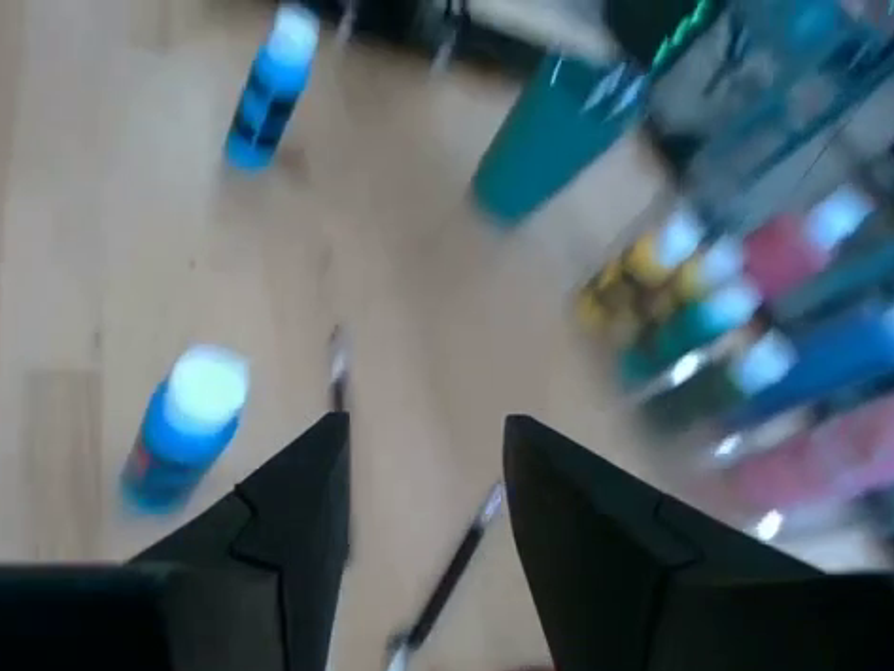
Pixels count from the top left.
How far is it, along the gripper's heading, from the fingertips to the brush at x=450, y=577?

Around 16.0 cm.

Is the brush at x=450, y=577 left or right of the robot hand?

Right.

